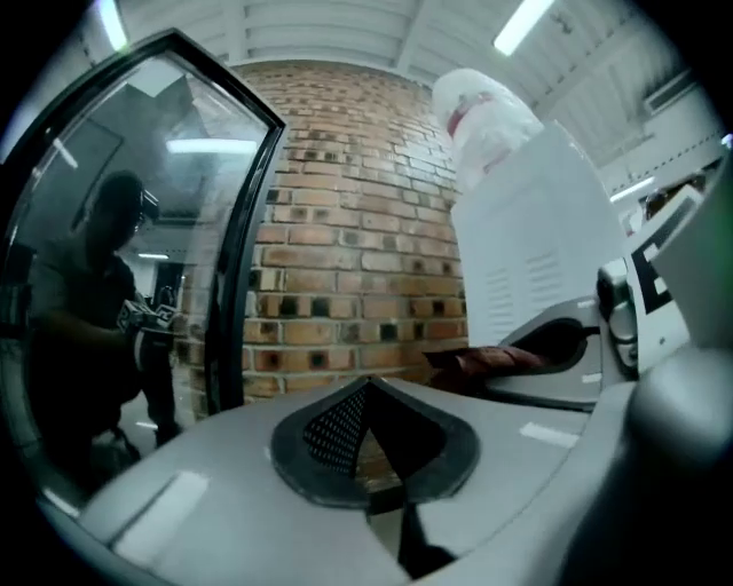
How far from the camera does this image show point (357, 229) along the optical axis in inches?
17.60

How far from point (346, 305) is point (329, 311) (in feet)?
0.142

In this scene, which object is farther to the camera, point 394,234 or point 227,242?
point 394,234

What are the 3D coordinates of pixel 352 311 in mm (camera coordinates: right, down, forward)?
(-31, 45, 405)

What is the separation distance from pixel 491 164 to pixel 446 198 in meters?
0.328

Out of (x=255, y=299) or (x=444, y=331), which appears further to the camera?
(x=444, y=331)

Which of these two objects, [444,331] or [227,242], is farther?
[444,331]

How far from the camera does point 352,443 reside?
0.082 m

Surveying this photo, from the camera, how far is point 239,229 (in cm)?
22.3

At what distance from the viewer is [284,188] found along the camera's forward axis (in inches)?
16.38

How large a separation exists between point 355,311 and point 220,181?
40.8 cm

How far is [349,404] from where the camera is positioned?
8.4cm

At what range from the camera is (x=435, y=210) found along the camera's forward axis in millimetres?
532

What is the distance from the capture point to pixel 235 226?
0.721 ft

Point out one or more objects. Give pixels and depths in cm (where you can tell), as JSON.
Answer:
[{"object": "cloth", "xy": [486, 361], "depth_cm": 11.1}, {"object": "dispenser", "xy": [526, 252]}]

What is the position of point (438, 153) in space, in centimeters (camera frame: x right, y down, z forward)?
(32.1, -61.6, 60.7)

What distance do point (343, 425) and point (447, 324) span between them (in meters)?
0.460

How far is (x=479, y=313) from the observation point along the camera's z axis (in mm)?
278
